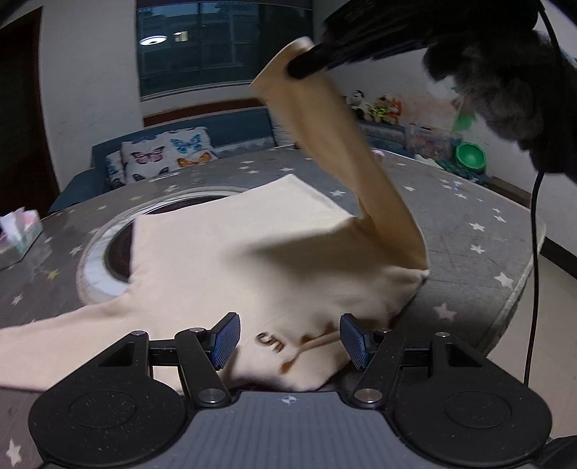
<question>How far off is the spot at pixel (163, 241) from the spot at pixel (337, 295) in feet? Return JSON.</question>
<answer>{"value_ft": 0.8}</answer>
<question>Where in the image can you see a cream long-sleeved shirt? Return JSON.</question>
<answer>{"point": [230, 260]}</answer>
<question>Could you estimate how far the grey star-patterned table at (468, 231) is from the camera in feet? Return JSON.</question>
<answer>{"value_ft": 1.1}</answer>
